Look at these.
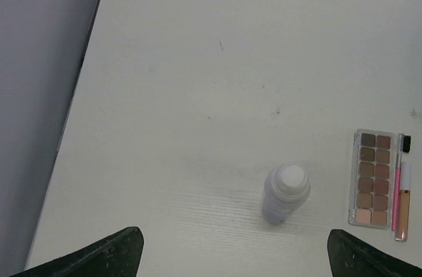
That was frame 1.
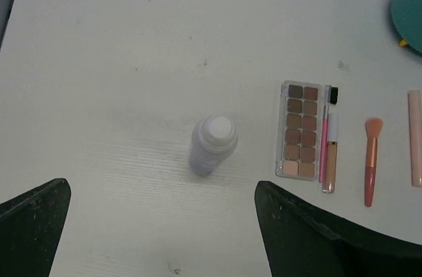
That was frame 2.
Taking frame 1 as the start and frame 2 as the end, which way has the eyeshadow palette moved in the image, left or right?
left

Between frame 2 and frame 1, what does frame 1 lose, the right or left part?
right

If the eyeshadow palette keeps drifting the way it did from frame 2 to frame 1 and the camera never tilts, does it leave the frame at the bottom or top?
bottom

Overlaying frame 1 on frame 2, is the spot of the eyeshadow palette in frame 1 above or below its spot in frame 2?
below

